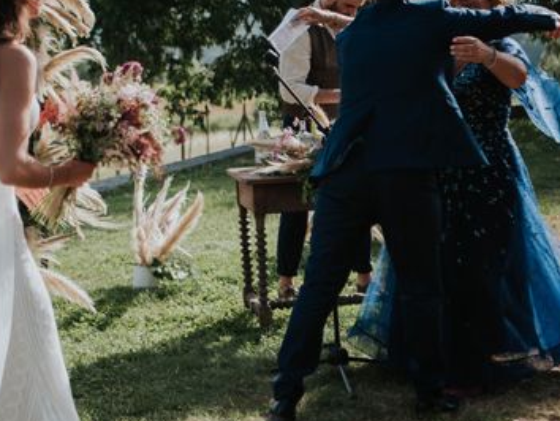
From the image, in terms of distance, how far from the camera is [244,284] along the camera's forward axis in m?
6.89

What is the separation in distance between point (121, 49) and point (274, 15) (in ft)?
11.6

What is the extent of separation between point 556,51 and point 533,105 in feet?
93.5

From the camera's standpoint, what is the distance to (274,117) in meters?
25.0

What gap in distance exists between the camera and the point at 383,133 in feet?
14.3

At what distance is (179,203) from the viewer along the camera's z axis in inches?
321

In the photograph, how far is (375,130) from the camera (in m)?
4.39

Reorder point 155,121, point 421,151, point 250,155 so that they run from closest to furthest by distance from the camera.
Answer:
point 155,121 → point 421,151 → point 250,155

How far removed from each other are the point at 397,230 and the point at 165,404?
166 centimetres

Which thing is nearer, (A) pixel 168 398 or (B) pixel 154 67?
(A) pixel 168 398

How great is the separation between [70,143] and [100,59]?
7.47ft

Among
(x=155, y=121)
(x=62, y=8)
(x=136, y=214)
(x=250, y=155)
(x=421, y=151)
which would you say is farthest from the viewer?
(x=250, y=155)

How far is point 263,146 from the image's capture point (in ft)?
20.1

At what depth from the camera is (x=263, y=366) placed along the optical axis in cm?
551

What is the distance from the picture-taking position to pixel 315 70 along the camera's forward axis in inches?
259

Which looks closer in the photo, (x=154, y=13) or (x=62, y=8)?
(x=62, y=8)

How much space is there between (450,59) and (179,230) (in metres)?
3.76

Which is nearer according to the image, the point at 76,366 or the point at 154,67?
the point at 76,366

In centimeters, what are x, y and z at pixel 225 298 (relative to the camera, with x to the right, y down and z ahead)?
(-44, 71, 713)

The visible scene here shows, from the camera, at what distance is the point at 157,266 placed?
775cm

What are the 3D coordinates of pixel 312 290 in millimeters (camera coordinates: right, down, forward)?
(161, 404, 4510)

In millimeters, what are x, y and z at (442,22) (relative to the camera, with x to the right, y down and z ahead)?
(779, -906, 4325)

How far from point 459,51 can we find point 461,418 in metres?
1.87
